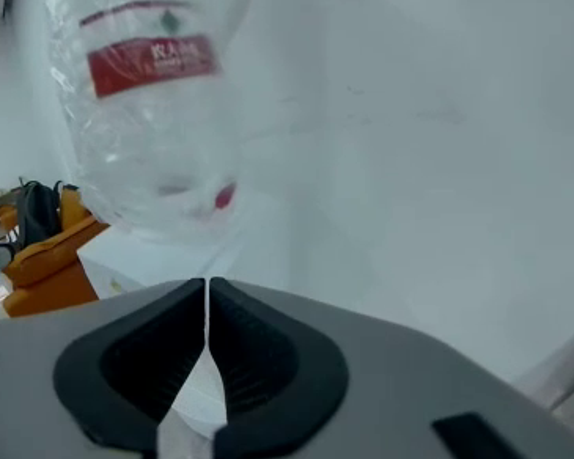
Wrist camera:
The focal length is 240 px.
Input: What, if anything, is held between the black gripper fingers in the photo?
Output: Nothing
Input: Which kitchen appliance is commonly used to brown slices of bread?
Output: A toaster
Input: As seen in the photo, which lies farther from the camera: the spot at (422, 99) or the red label at pixel (154, 66)?
Output: The spot at (422, 99)
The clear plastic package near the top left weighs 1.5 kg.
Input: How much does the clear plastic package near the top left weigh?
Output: The clear plastic package weighs 1.5 kg.
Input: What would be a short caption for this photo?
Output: Gripper near a clear plastic package
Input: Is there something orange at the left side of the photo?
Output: Yes, there is
